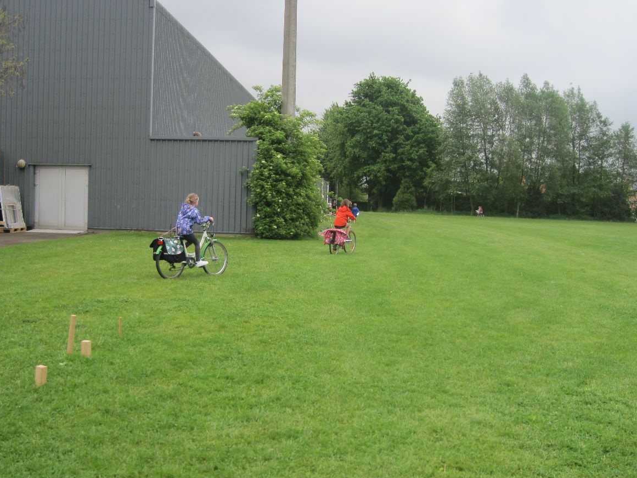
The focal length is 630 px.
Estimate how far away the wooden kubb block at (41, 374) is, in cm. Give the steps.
Edge pixels: (41, 364), (41, 386)
Actual span ≈ 17.0 cm
Span in the image = 386 - 364 = 22 px
Distance = focal length × actual span / span in the image = 630 × 17.0 / 22 = 486.8 cm
